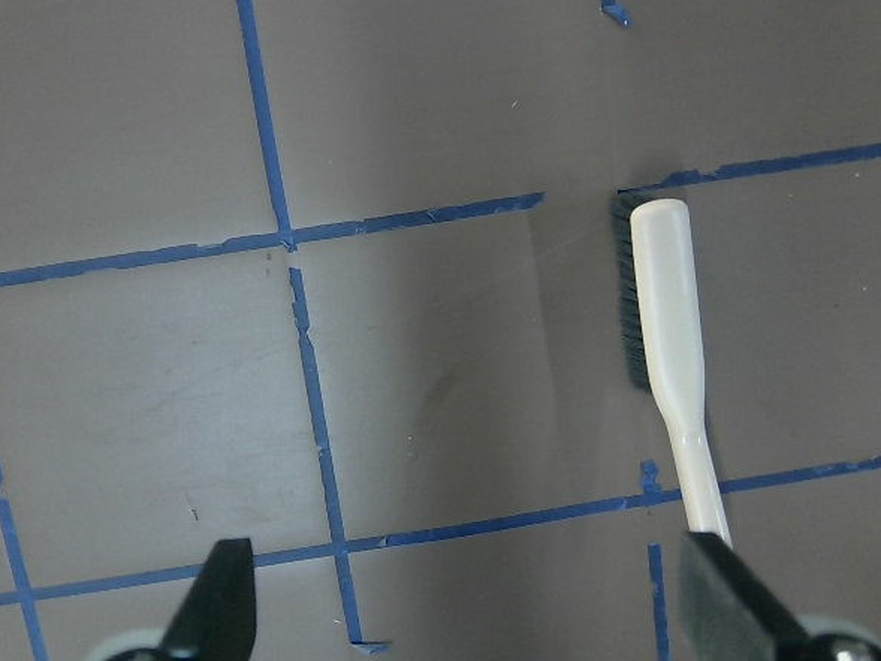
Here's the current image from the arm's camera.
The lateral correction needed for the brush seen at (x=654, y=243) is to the right.
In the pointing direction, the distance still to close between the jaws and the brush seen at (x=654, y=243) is 30.4 cm.
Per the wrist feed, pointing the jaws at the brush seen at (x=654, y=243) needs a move up.
